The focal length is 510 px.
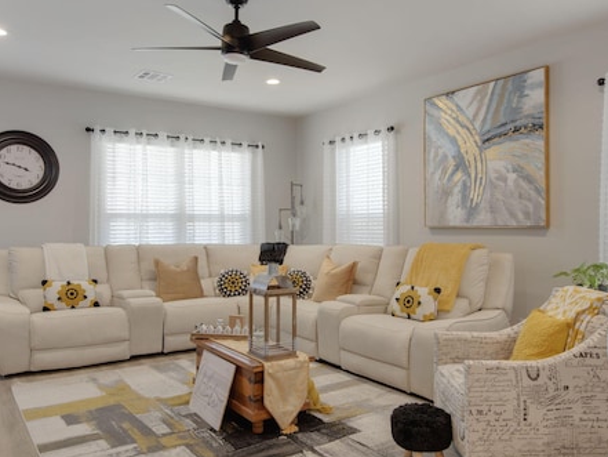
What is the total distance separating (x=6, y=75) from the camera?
4.92 m

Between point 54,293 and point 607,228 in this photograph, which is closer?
point 607,228

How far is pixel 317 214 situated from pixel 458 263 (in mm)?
2804

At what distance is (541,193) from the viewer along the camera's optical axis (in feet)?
13.2

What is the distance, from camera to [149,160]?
579 centimetres

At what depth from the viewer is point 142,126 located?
19.0ft

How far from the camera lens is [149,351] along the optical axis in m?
4.57

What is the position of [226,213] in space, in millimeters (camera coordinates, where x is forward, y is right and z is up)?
(6292, -947, 187)

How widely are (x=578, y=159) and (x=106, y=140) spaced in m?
4.54

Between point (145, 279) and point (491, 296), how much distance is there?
3266 millimetres

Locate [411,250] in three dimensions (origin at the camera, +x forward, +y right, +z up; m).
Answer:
(4.50, 0.94, -0.19)

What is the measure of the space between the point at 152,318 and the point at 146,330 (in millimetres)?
117

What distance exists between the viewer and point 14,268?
459cm

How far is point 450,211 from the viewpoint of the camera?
4.75 metres

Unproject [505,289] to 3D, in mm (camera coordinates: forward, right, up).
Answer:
(3821, 1501, -452)

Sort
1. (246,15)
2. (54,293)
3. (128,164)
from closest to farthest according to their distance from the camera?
(246,15) → (54,293) → (128,164)

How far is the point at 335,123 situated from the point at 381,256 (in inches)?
84.3

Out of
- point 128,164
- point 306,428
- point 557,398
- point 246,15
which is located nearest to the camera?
point 557,398

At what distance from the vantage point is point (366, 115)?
5.76 m

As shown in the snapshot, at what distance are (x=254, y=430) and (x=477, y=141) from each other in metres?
3.07

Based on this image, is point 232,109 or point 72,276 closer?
point 72,276

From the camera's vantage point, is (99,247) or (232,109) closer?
(99,247)

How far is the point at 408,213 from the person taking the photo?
5268mm
